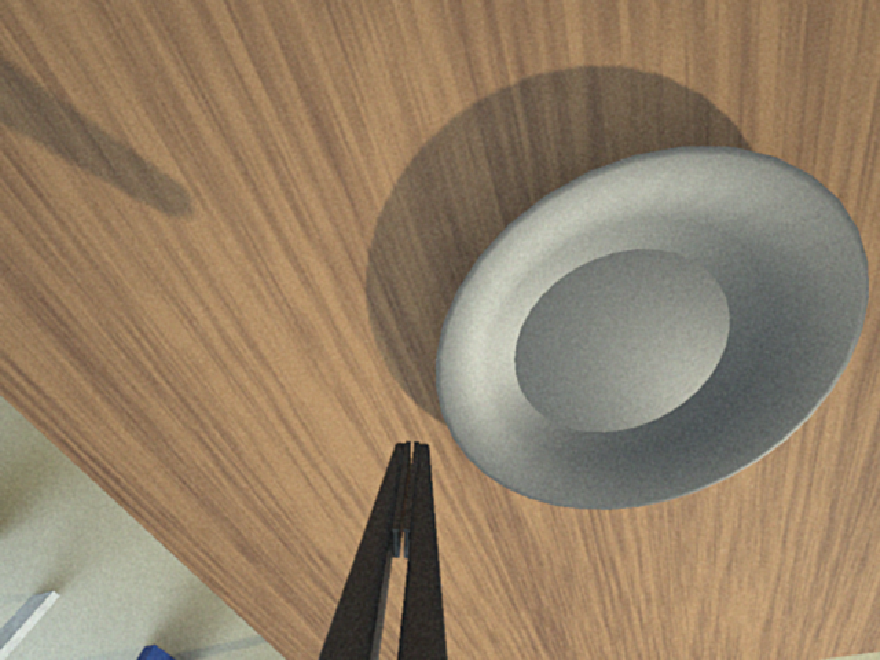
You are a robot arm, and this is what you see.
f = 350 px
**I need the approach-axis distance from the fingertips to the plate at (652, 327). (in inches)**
Around 2.7in to go.

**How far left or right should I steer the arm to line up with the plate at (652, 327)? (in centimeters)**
11.6cm right.

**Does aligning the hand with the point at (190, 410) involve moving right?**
No

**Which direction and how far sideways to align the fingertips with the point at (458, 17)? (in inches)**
From here, 0.6in right.

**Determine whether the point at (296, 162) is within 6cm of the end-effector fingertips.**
No

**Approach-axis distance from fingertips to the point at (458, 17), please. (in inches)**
Around 2.6in forward.

